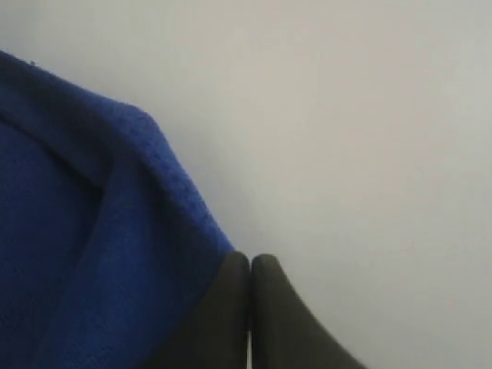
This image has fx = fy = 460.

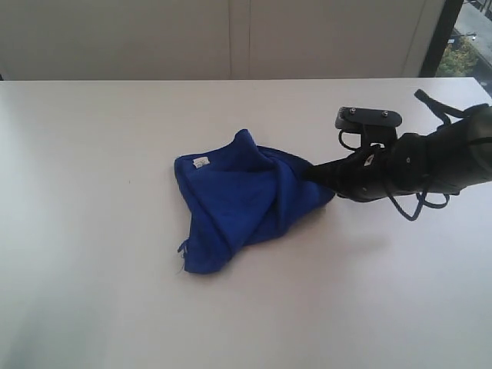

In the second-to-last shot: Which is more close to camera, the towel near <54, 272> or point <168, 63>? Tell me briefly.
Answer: Looks like the towel near <54, 272>.
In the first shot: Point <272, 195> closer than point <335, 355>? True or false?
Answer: false
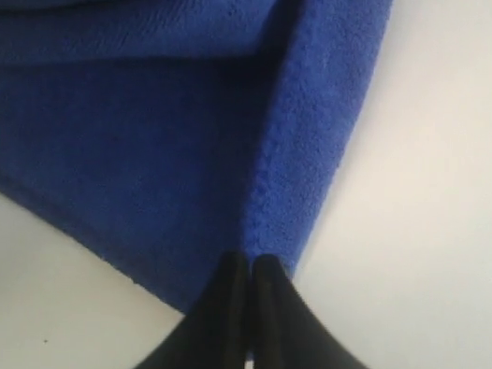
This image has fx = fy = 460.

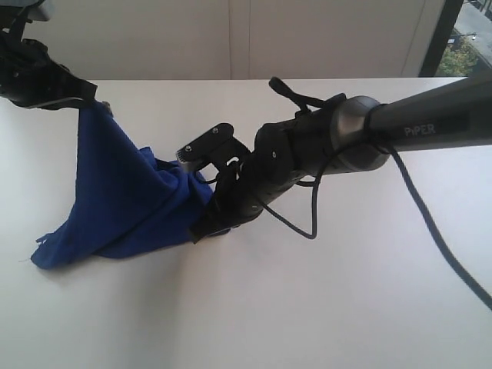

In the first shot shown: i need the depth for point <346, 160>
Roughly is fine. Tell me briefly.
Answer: I'd say 0.15 m.
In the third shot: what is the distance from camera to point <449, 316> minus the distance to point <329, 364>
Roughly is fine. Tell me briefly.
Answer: It's 0.07 m deeper.
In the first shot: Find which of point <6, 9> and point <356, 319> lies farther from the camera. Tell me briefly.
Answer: Point <6, 9> sits farther back.
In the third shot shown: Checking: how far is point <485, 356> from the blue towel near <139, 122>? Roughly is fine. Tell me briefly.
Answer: Somewhere around 0.13 m.
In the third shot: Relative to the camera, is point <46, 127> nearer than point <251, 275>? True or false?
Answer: false
